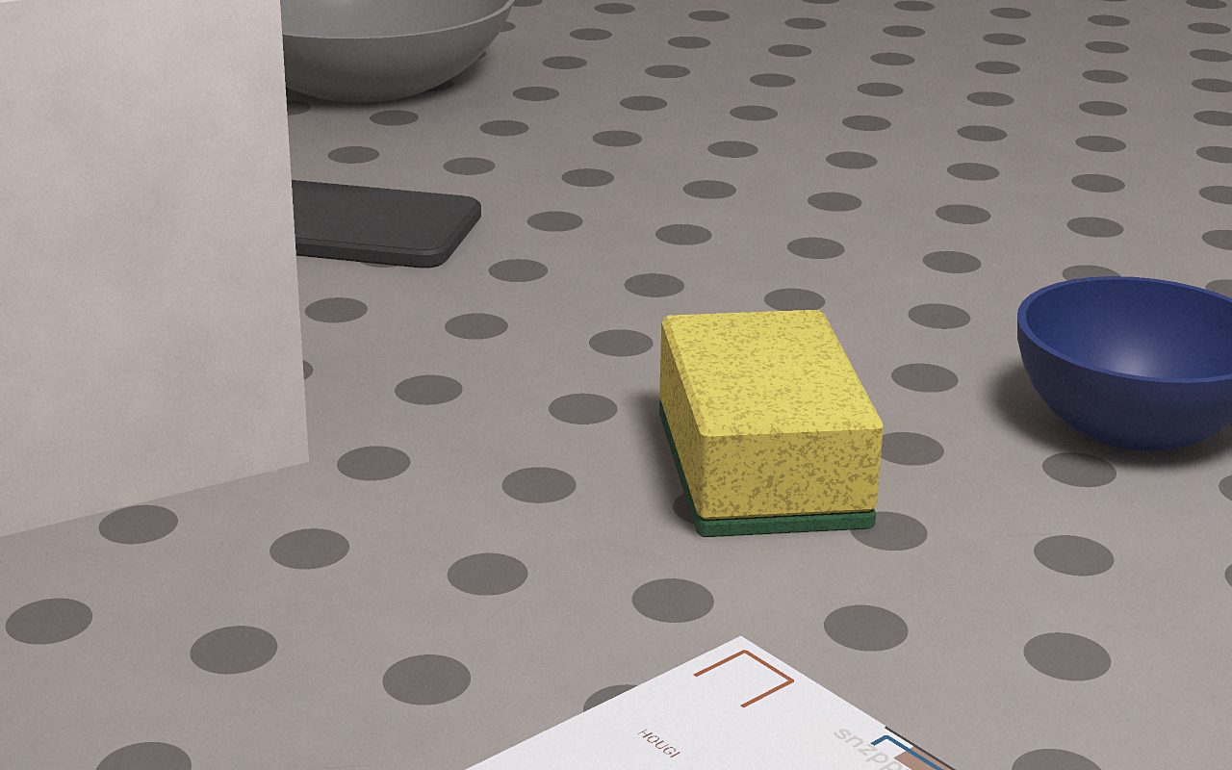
The camera depth at the spot at x=1115, y=409 is 0.657 m.
Of the bowl at x=1135, y=345 and the sponge at x=768, y=423, the one farther from the camera is the bowl.
Weighing the spot at x=193, y=235 against the spot at x=240, y=748 for camera distance, the nearer is the spot at x=240, y=748.
The depth of the spot at x=219, y=78 is 0.599 m.
Looking through the camera, the spot at x=91, y=64 is about 0.577 m away.
The distance from the camera to the spot at x=213, y=25 is 0.592 m.
